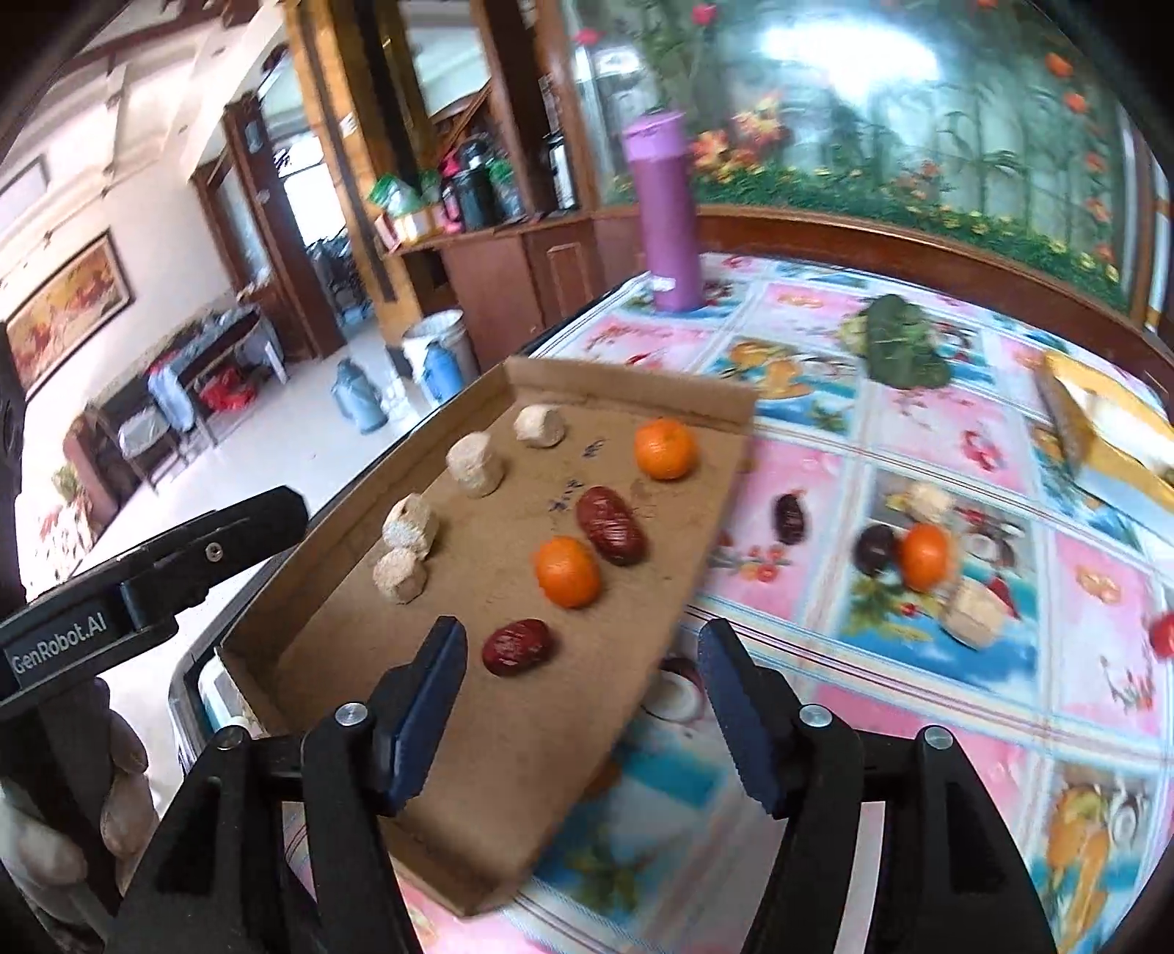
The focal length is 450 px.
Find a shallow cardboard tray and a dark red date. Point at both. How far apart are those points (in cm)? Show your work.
Shallow cardboard tray: at (523, 743), depth ≈ 16.9 cm
Dark red date: at (605, 518), depth ≈ 21.9 cm
Offset across the image ≈ 10.0 cm
Depth offset = 21.9 − 16.9 = 5.0 cm
Distance = √(offset across the image² + depth offset²) = √(10.0² + 5.0²) = 11.2 cm
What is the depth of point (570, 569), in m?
0.196
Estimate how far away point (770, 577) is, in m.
0.208
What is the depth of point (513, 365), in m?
0.349
